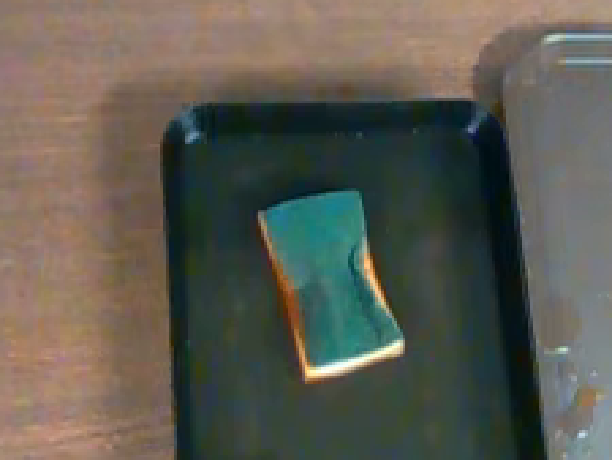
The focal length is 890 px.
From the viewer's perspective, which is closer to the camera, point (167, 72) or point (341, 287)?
point (341, 287)

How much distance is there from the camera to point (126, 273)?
0.510m

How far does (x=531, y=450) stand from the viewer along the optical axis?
476mm

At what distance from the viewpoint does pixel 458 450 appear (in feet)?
1.590

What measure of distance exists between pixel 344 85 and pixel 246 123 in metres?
0.071

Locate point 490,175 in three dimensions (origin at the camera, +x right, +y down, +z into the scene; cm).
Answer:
(11.1, -3.3, 52.2)

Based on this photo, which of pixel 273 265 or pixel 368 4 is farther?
pixel 368 4

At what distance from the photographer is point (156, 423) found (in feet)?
1.603

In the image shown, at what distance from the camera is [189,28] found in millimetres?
552

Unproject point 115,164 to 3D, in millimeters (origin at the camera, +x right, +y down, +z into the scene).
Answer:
(-103, -36, 527)

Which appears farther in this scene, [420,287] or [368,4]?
[368,4]

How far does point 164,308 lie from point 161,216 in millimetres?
53

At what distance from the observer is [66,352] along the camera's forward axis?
1.630 feet

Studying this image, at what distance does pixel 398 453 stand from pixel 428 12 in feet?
0.903

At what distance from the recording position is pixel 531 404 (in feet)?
1.567

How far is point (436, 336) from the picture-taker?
1.645 feet

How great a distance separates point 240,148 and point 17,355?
0.161 meters

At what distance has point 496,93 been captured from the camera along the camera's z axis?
0.550 meters

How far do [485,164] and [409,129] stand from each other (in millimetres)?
50

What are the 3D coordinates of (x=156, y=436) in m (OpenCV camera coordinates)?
(-0.076, 0.109, 0.486)

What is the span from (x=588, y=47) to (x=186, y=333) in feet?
1.008
